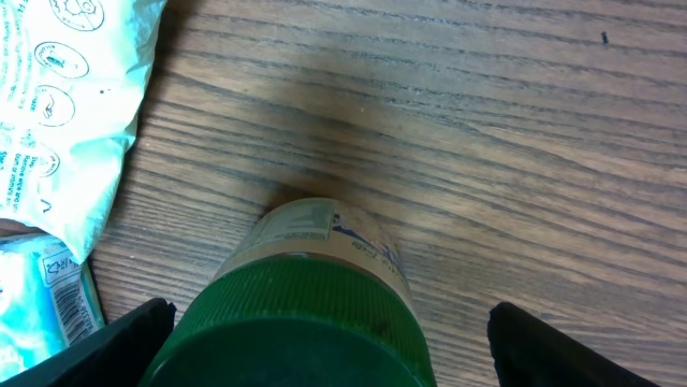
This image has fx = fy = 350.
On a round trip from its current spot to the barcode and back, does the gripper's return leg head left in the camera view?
no
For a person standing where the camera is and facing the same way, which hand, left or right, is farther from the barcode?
right
